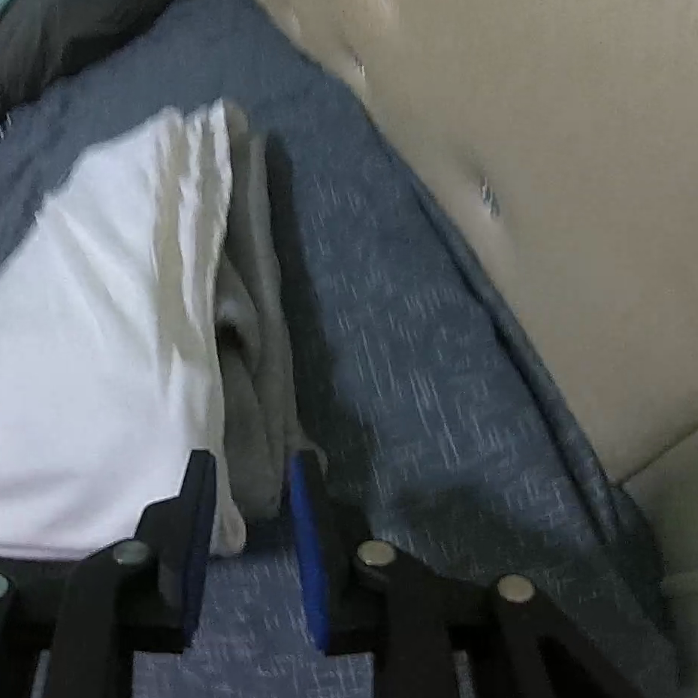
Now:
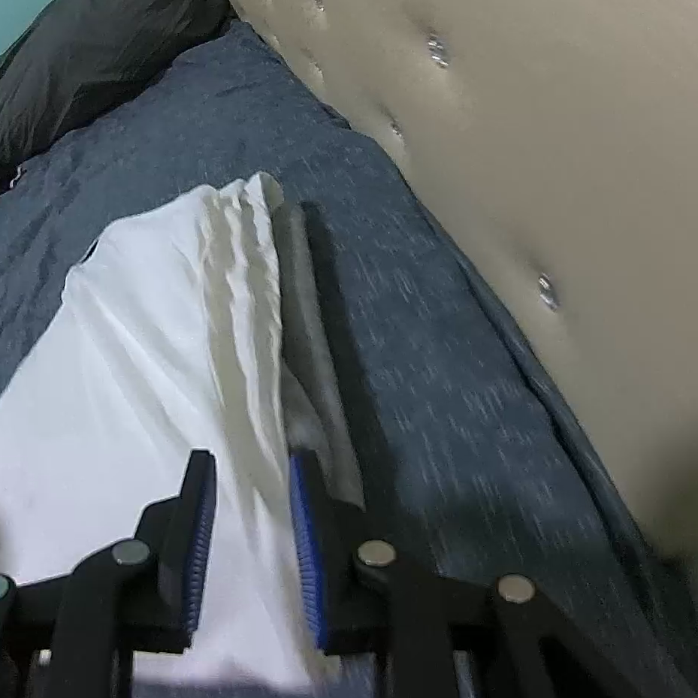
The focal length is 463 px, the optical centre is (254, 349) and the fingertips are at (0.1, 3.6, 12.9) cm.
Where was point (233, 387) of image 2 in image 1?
[172, 270]
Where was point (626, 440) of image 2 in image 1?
[566, 341]
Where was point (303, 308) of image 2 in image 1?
[252, 215]
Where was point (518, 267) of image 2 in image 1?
[461, 179]
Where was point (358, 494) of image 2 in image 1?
[292, 382]
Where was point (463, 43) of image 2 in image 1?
out of view
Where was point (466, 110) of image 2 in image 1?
[409, 32]
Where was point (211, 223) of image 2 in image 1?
[171, 140]
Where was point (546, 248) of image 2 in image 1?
[485, 158]
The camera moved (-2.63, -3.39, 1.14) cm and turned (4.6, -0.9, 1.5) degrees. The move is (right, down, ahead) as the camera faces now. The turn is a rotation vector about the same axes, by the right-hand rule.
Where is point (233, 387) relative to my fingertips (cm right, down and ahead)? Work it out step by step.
In image 1: (172, 270)
Lens distortion: small
With the camera's turn undone = (172, 270) rotated by (-4.6, 0.9, -1.5) degrees = (179, 310)
Shift in y = 310 - 387 = -77 px
Pixels from centre = 310 - 349 = -39 px
Depth = (focal length * move down - pixels from centre * move ahead) / shift = (463 * (-3.39) - (-39) * 1.14) / (-77) = (-1569.57 - (-44.46)) / (-77) = -1525.11 / (-77) = 19.8 cm
Right of the camera = (x - centre x) * depth / focal length = (233 - 254) * 19.8 / 463 = -0.9 cm
Down from the camera = (y - centre y) * depth / focal length = (387 - 349) * 19.8 / 463 = 1.6 cm
From the fingertips = (right, down, depth) - fingertips = (-0.9, 1.6, 19.8) - (0.1, 3.6, 12.9) = (-1.0, -2.0, 6.9) cm
Between the fingers? no
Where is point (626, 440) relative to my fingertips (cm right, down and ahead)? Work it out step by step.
In image 1: (566, 341)
Lens distortion: too large to triangulate
Depth: about 15.2 cm
Right of the camera: about 16.4 cm
Down from the camera: about 4.0 cm
From the fingertips = (right, down, depth) - fingertips = (16.4, 4.0, 15.2) - (0.1, 3.6, 12.9) = (16.3, 0.4, 2.3) cm
Between the fingers? no
